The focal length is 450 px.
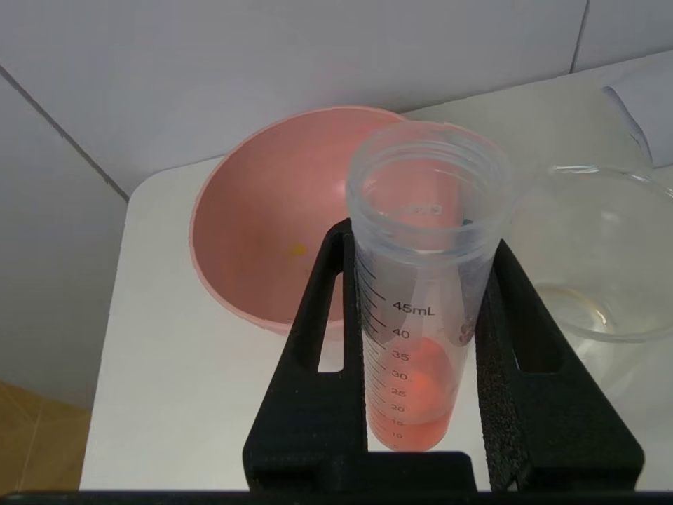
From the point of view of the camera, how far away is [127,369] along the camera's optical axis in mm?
312

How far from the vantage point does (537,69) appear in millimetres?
357

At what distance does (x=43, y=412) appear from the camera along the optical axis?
1.207 metres

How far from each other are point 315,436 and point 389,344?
0.046 metres

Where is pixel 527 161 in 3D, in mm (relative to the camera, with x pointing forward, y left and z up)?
(323, -142, 67)

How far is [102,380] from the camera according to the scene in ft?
1.024

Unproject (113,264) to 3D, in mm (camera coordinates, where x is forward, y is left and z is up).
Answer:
(506, 239, -12)

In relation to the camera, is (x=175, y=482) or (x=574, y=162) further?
(x=574, y=162)

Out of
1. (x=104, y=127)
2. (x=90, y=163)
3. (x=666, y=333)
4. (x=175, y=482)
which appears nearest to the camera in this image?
(x=666, y=333)

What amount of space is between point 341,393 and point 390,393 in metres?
0.054

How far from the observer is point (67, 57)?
30.6 cm

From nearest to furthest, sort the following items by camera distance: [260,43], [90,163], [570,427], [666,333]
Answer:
[570,427] → [666,333] → [260,43] → [90,163]

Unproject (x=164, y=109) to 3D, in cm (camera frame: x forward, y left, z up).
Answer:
(34.8, 12.8, 10.8)

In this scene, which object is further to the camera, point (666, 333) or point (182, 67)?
point (182, 67)

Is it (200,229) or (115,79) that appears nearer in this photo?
(200,229)

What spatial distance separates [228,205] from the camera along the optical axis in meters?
0.285

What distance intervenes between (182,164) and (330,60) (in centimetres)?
15.8

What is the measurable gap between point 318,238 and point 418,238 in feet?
0.762

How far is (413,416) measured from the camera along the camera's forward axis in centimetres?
12.9

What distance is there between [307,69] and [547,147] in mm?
188

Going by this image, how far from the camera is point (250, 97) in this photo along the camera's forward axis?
350mm

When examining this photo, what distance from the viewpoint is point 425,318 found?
10.1cm

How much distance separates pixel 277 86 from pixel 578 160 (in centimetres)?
22.9
